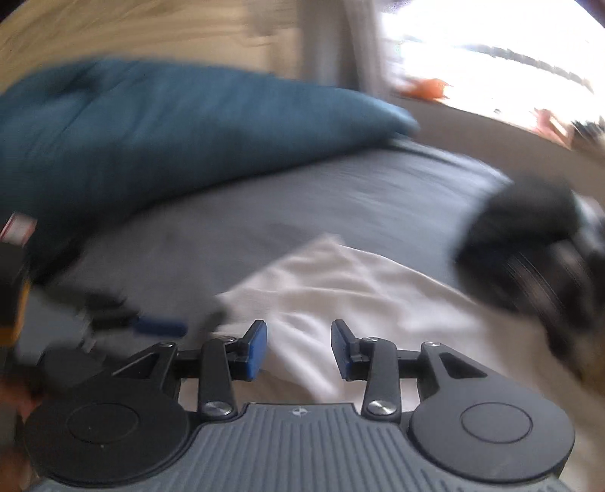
- Identify whichever of pixel (362,117) and pixel (423,62) lies farther from the camera.
- Pixel (423,62).
- Find the distance between pixel (254,115) and the camera.
- 22.3 inches.
- Tell me the distance from the viewpoint to pixel (402,162).
- 26.7 inches.
- Looking at this photo, what's the depth of pixel (175,195)?
- 21.2 inches.
- I'd like the distance from the camera to pixel (291,68).
- 47.9 inches.
